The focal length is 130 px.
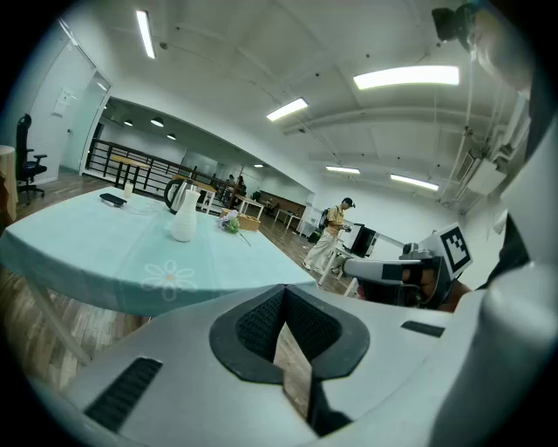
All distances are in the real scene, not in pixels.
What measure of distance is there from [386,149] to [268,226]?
14.004 ft

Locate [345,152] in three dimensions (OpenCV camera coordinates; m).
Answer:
(1.998, -2.190, 3.624)

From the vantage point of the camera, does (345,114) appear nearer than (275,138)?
Yes

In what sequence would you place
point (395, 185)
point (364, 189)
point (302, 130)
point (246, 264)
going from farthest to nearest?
point (364, 189) > point (395, 185) > point (302, 130) > point (246, 264)

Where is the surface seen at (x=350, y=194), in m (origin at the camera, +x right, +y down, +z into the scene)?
(2.619, -1.056, 4.628)

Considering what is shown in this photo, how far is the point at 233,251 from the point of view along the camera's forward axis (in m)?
0.565

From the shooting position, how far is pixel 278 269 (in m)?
0.579

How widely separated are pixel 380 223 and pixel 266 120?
4.811m

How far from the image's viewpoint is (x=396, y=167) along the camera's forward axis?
2.625m

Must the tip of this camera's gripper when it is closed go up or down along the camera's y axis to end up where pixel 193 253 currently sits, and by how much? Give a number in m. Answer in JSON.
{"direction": "down", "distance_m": 0.058}

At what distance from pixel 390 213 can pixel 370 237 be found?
279.1 cm

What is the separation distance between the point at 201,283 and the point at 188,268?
6.9 cm

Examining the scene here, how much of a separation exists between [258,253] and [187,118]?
3.909 meters

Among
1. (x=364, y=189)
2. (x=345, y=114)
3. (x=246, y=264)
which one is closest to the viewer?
(x=246, y=264)

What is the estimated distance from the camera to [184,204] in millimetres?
420

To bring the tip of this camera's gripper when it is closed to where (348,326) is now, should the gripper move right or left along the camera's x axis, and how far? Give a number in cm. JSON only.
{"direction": "right", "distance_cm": 2.4}

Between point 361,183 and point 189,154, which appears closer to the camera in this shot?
point 189,154

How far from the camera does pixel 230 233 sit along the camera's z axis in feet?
2.476

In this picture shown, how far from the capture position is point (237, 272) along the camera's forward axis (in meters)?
0.428

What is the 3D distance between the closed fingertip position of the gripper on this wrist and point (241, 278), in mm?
360

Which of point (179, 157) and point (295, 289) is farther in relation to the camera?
point (179, 157)

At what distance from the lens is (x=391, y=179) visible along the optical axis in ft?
10.990

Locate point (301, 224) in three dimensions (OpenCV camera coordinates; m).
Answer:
(0.846, 0.124, 5.746)

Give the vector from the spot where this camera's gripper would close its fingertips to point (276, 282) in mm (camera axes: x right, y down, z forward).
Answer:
(-28, 176, 363)

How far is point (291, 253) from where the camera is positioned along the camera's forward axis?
10.133 feet

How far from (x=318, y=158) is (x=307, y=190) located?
5.265 ft

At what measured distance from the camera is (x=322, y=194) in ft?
18.213
